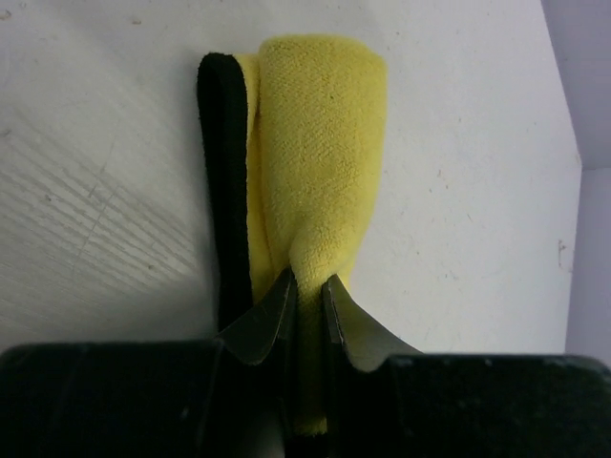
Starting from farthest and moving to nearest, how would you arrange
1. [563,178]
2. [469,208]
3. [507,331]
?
[563,178] → [507,331] → [469,208]

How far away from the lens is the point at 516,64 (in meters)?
0.434

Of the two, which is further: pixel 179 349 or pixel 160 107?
pixel 160 107

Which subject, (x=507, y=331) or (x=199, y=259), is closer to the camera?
(x=199, y=259)

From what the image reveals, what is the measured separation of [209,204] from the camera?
143 millimetres

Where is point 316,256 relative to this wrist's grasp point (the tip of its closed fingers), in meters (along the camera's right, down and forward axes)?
(0.003, -0.010, -0.017)

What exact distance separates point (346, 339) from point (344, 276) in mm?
65

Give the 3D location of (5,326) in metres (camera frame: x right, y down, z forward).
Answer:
(-0.081, 0.024, 0.098)

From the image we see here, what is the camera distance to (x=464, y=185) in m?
0.315

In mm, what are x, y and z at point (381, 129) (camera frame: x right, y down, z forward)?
(28, -43, 151)

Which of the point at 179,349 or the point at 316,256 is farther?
the point at 316,256

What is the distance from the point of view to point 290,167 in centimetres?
13.7

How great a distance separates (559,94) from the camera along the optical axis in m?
0.598

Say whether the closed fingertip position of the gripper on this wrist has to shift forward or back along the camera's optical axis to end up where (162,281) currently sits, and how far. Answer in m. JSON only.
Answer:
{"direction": "back", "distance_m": 0.020}

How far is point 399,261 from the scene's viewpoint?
0.239m

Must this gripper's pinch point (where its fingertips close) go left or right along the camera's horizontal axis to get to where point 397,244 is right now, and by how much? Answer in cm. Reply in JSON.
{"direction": "right", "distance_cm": 5.5}

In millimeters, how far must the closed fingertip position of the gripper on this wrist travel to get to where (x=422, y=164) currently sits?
154

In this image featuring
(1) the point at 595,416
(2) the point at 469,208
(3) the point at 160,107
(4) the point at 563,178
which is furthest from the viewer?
(4) the point at 563,178

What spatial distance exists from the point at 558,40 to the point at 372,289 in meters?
0.593

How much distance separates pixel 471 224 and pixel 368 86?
218 millimetres

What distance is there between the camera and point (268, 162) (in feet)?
0.457

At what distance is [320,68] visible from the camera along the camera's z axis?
139 mm

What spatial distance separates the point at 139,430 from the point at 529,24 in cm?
60.6

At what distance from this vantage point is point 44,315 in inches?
4.11

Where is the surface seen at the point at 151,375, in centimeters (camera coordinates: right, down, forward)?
(-1.4, 1.2, 3.2)

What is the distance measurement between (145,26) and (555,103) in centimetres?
63.4
